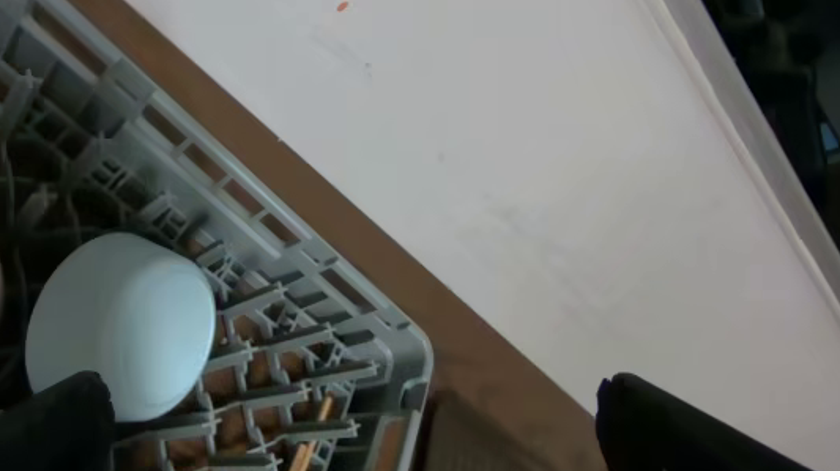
<question>Is the gap between the fingertips and the dish rack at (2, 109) smaller than 500 mm? Yes or no?</question>
<answer>Yes.</answer>
